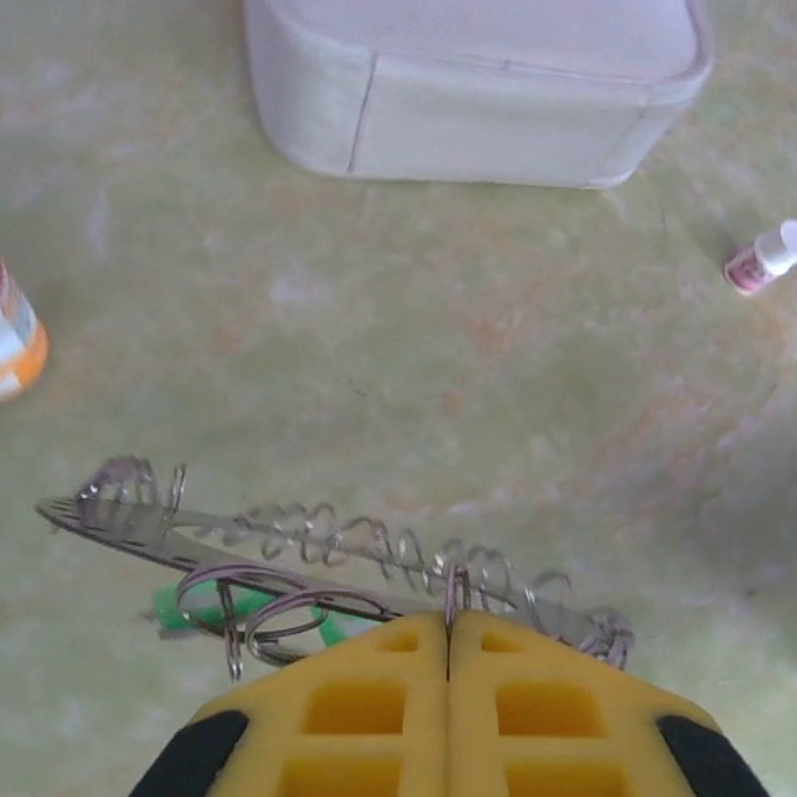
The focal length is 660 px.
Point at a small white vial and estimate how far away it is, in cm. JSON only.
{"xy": [784, 246], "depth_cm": 40.2}
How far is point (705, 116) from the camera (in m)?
0.495
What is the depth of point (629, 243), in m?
0.432
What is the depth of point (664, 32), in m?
0.368
